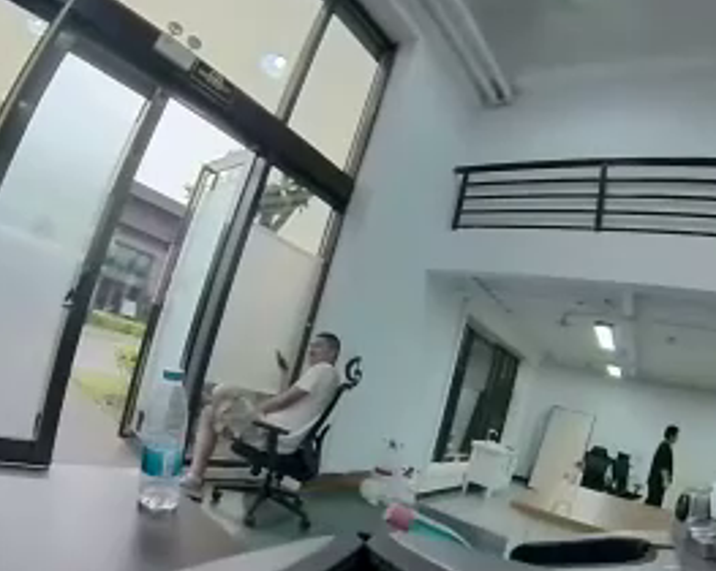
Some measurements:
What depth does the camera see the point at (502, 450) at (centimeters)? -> 538
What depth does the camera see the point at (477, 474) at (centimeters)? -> 541
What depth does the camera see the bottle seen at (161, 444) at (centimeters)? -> 53
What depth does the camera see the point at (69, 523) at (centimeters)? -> 39
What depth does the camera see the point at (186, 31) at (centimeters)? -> 234
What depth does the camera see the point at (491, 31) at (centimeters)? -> 431
